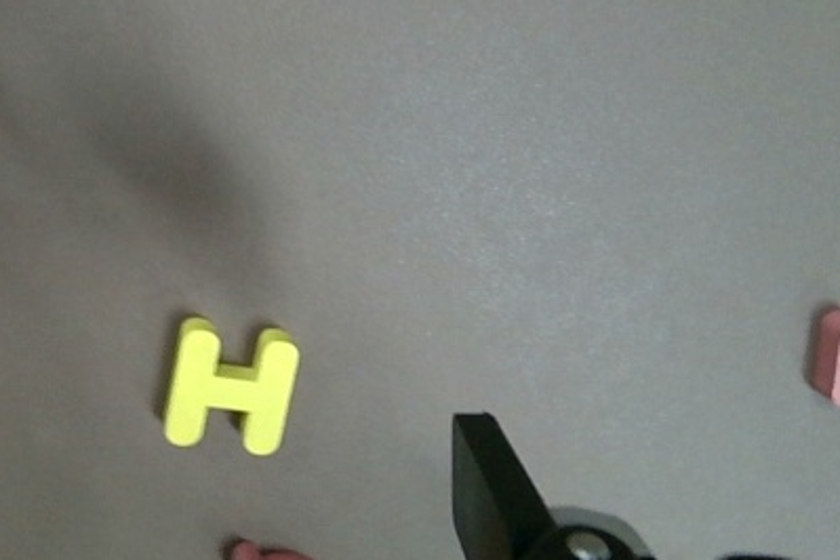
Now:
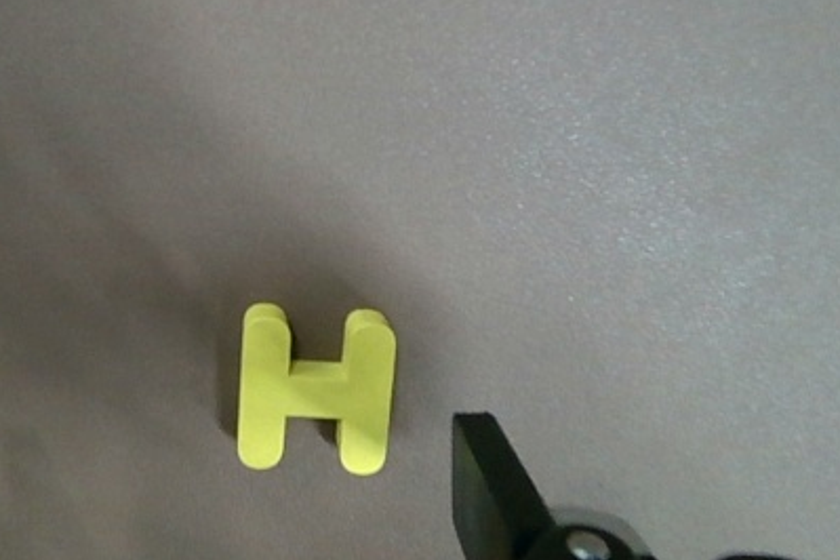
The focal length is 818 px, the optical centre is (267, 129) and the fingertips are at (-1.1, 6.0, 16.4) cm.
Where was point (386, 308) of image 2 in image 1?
[292, 326]
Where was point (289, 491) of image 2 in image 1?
[200, 464]
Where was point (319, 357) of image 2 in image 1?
[235, 361]
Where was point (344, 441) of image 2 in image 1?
[249, 428]
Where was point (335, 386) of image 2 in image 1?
[248, 386]
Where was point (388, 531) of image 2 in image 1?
[271, 499]
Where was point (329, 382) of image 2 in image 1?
[244, 383]
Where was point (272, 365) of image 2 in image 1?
[202, 367]
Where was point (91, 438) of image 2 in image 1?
[44, 415]
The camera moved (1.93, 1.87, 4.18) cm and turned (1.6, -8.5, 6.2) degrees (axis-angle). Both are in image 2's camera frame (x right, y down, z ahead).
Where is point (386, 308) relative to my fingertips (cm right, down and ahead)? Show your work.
Match in image 1: (292, 326)
Lens distortion: small
Corrected for the turn = (292, 326) rotated by (-1.6, 8.5, -6.2) degrees = (438, 343)
Disparity in x = 438 − 386 = 52 px
Pixels from centre = 438 − 267 = 171 px
Depth = (focal length × move right − pixels from centre × move ahead) / disparity = (818 × 1.93 − 171 × 4.18) / 52 = (1578.74 − 714.78) / 52 = 863.96 / 52 = 16.6 cm
Right of the camera = (x − centre x) × depth / focal length = (386 − 267) × 16.6 / 818 = 2.4 cm
Down from the camera = (y − centre y) × depth / focal length = (308 − 129) × 16.6 / 818 = 3.6 cm
From the fingertips = (right, down, depth) − fingertips = (2.4, 3.6, 16.6) − (-1.1, 6.0, 16.4) = (3.5, -2.4, 0.2) cm
Would closing now pinch that exact spot? no
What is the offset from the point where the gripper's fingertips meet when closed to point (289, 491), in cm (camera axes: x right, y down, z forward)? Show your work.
Match in image 1: (200, 464)
Lens distortion: small
Corrected for the turn = (200, 464) rotated by (-1.6, 8.5, -6.2) degrees = (360, 491)
Disparity in x = 360 − 289 = 71 px
Pixels from centre = 360 − 267 = 93 px
Depth = (focal length × move right − pixels from centre × move ahead) / disparity = (818 × 1.93 − 93 × 4.18) / 71 = (1578.74 − 388.74) / 71 = 1190 / 71 = 16.8 cm
Right of the camera = (x − centre x) × depth / focal length = (289 − 267) × 16.8 / 818 = 0.5 cm
Down from the camera = (y − centre y) × depth / focal length = (491 − 129) × 16.8 / 818 = 7.4 cm
From the fingertips = (right, down, depth) − fingertips = (0.5, 7.4, 16.8) − (-1.1, 6.0, 16.4) = (1.6, 1.4, 0.4) cm
Would closing now pinch that exact spot? maybe
